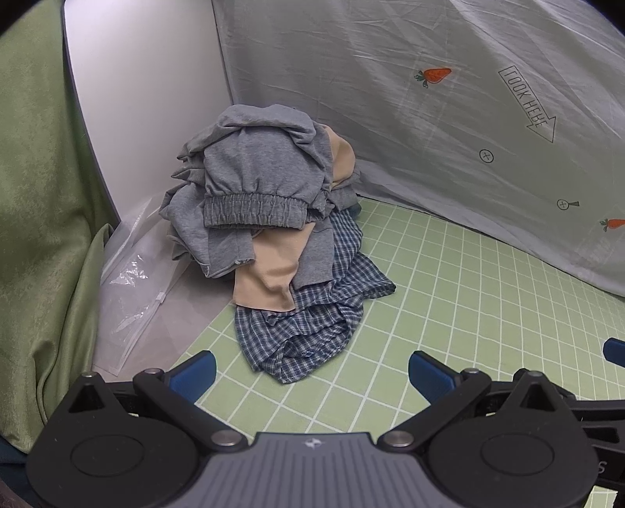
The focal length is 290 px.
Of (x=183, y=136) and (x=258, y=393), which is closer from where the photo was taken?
(x=258, y=393)

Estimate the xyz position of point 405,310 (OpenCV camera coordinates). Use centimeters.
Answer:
(12.7, 3.3, 38.2)

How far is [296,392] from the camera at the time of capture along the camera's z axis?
0.298m

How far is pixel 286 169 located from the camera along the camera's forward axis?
378 mm

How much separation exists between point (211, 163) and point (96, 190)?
289mm

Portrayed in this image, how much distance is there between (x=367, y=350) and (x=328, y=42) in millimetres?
567

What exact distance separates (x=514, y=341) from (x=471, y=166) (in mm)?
338

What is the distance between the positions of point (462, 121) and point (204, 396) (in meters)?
0.593

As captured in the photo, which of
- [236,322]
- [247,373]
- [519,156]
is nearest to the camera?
[247,373]

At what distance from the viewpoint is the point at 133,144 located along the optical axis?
0.416 metres

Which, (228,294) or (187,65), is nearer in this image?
(228,294)

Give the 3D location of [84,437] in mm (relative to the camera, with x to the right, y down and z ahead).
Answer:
(-55, 37, 48)

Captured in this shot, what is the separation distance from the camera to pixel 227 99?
1.903 ft

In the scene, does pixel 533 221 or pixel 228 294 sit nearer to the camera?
pixel 228 294

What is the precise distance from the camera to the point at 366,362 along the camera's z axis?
0.324 metres

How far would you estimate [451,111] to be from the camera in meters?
0.420

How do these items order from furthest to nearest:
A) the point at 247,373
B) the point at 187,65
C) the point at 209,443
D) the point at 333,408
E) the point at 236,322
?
the point at 187,65 > the point at 236,322 > the point at 247,373 > the point at 333,408 > the point at 209,443

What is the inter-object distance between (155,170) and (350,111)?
0.411m

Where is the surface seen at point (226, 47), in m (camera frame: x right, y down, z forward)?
(-0.203, -0.565, 0.500)

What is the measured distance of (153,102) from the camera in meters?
0.420

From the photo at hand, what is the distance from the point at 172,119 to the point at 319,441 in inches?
24.59

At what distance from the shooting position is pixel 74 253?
15.56 inches

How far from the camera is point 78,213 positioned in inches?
15.96
